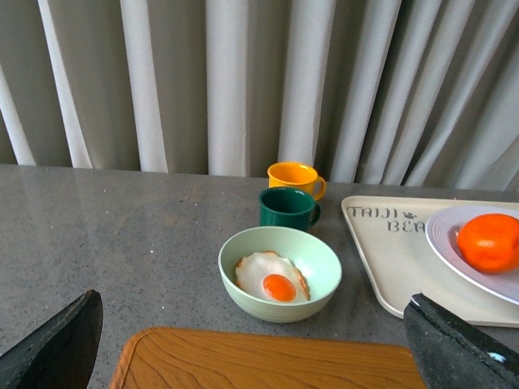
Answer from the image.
Give the along-axis distance from the fingertip plane to the dark green mug at column 287, row 205. [centimetres] Tell me briefly. Answer: About 39.5cm.
